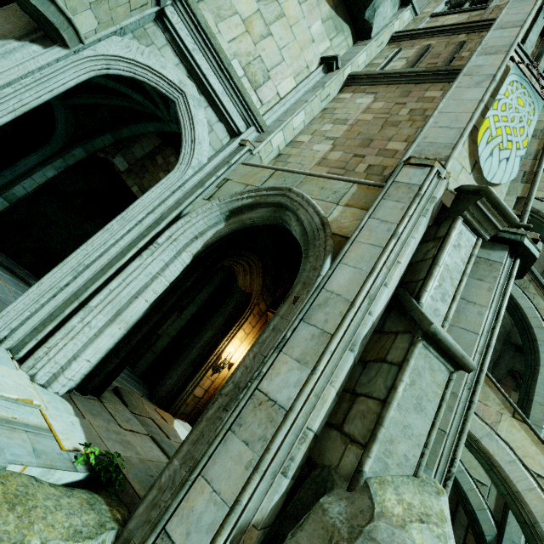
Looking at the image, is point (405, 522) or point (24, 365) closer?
point (405, 522)

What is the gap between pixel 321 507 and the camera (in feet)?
7.74

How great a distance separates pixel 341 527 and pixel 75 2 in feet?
24.8

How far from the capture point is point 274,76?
7.57 metres

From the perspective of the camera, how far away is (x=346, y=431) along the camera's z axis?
305 centimetres

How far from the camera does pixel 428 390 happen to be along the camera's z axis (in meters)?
3.06

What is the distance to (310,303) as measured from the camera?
3.49 meters

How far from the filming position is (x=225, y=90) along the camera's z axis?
6570 mm

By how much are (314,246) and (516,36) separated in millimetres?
8028

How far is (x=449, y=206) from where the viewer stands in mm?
4719

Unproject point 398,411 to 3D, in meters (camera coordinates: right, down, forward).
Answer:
(1.32, 1.47, 2.85)

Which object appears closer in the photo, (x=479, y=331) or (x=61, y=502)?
(x=61, y=502)

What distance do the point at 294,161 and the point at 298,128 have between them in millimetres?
1529

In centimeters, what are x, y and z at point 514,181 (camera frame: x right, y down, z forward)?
(501, -187, 561)

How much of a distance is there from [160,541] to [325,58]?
37.0 feet

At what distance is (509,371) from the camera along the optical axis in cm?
1540

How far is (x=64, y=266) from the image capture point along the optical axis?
5.11m

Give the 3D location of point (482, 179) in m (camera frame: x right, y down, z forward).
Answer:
(4.07, -1.78, 5.26)

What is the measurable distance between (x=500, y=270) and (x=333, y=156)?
13.7 feet

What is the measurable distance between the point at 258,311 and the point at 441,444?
723 centimetres

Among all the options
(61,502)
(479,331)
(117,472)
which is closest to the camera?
(61,502)

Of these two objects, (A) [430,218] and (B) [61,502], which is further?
(A) [430,218]

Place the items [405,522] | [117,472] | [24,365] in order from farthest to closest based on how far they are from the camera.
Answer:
1. [24,365]
2. [117,472]
3. [405,522]
